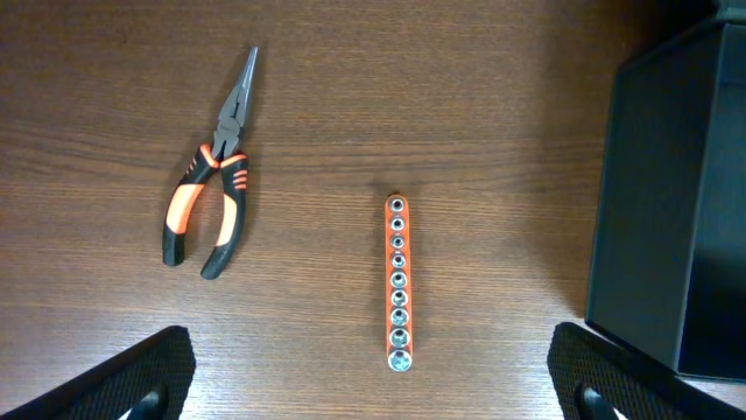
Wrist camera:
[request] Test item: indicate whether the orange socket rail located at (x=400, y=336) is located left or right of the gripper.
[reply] Easy: right.
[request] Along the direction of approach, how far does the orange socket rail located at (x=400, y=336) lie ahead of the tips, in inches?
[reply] 5.0 inches or so.
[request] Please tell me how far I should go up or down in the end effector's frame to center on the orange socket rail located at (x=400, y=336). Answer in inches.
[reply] It's 4.8 inches down in the gripper's frame.
